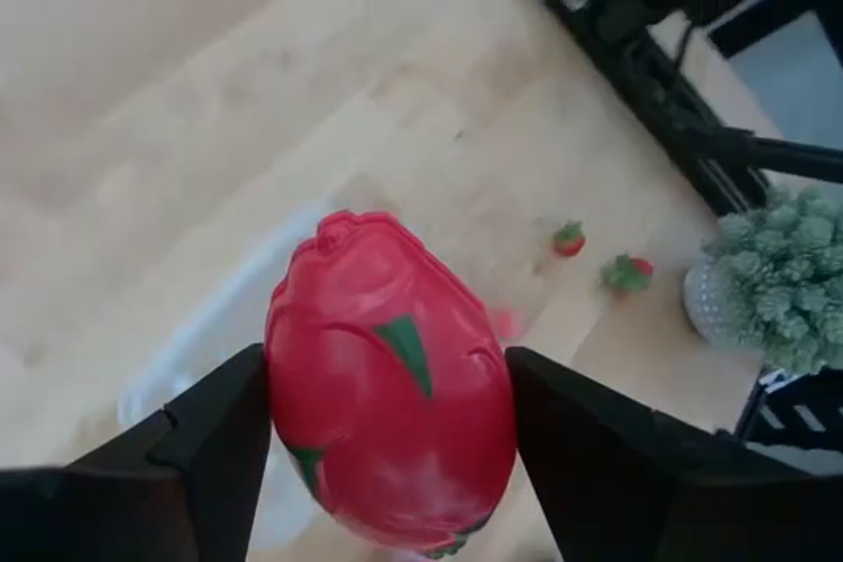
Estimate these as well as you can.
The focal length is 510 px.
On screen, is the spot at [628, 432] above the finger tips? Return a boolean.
False
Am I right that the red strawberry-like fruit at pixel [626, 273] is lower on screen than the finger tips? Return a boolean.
False
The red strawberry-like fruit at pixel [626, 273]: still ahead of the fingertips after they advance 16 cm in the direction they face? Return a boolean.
True
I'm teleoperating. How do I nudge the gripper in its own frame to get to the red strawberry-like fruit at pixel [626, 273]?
Right 23.6 cm / down 8.9 cm / forward 33.4 cm
